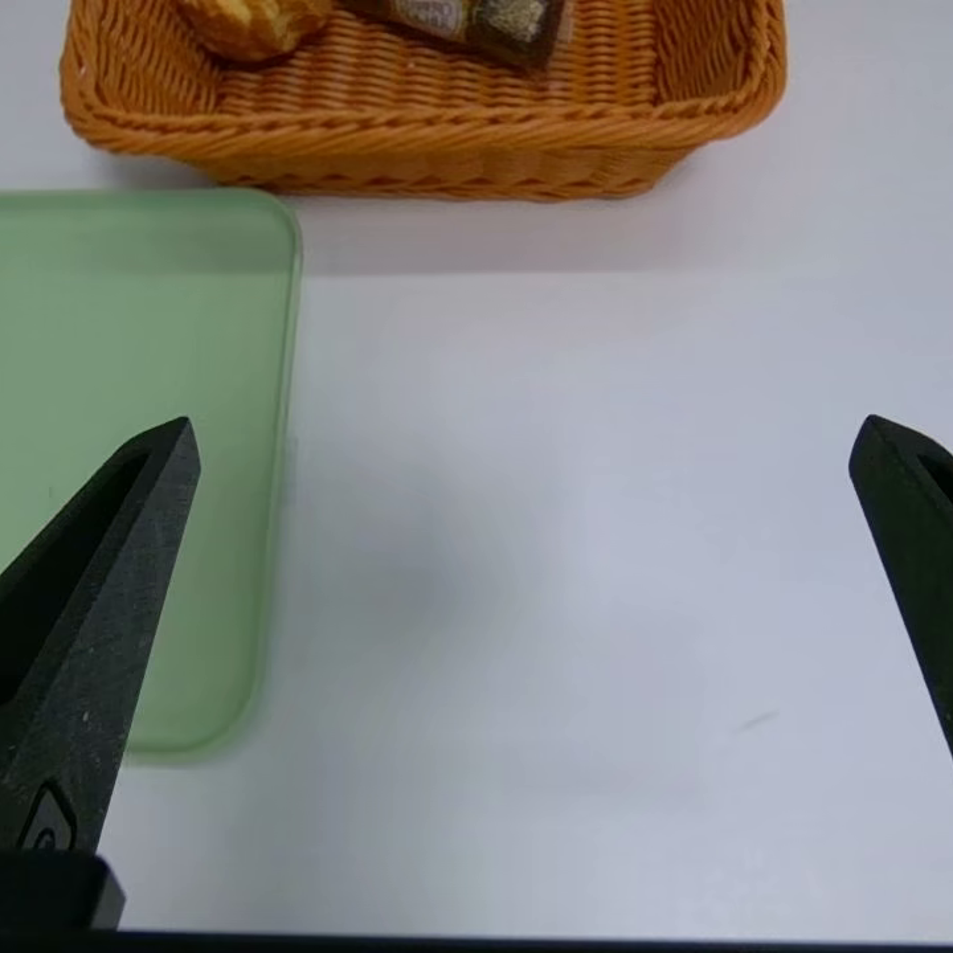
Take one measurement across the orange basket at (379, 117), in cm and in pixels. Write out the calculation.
Real size ≈ 28.3 cm
Edges: (62, 99), (777, 99)
Size in pixels = 777 - 62 = 715 px
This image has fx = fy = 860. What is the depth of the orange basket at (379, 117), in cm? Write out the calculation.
Depth = focal length * real size / size in pixels = 860 * 28.3 / 715 = 34.0 cm
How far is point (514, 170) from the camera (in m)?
0.386
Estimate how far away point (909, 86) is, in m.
0.427
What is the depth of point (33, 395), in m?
0.402
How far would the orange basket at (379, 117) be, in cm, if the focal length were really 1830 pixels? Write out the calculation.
Depth = focal length * real size / size in pixels = 1830 * 28.3 / 715 = 72.4 cm
